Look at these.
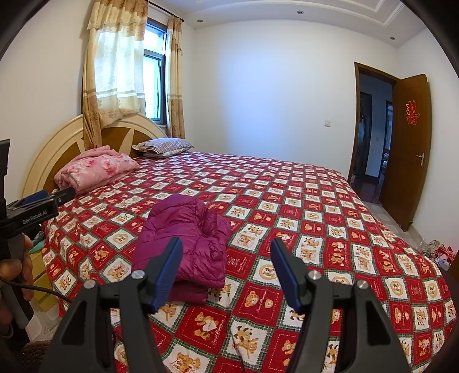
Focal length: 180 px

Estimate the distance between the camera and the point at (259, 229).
About 0.57 meters.

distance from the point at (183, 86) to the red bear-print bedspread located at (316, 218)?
About 2.41 meters.

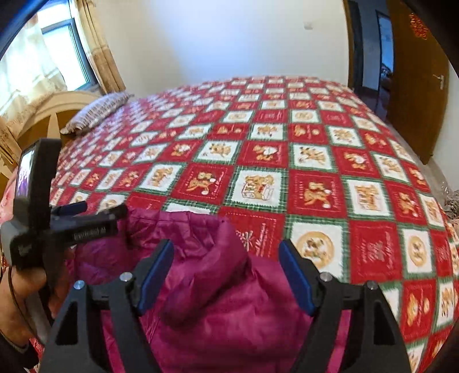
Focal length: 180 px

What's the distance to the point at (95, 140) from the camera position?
About 0.70 meters.

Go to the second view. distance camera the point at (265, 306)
About 0.14 meters.

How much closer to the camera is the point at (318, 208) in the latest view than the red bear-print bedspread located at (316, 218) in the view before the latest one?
0.39 meters.

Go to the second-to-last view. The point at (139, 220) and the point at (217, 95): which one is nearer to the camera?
The point at (139, 220).

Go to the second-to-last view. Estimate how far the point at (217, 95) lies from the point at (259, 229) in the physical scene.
About 2.36 meters.

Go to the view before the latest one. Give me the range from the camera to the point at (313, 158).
About 2.20 meters.

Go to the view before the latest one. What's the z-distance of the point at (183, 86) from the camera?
About 2.10 meters.

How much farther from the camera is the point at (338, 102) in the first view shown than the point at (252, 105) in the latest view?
1.24 meters.

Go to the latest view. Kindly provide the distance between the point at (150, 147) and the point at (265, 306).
About 0.47 meters.

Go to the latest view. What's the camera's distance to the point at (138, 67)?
About 1.51 meters.

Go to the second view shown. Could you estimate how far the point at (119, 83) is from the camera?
About 1.29 meters.

